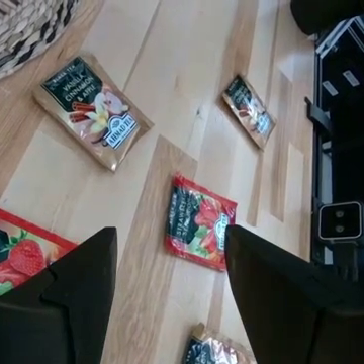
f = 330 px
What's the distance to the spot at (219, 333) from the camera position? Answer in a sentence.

I'd say 26.2 cm.

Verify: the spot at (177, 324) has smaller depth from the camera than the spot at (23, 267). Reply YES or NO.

NO

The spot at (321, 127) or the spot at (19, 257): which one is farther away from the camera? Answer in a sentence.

The spot at (321, 127) sits farther back.

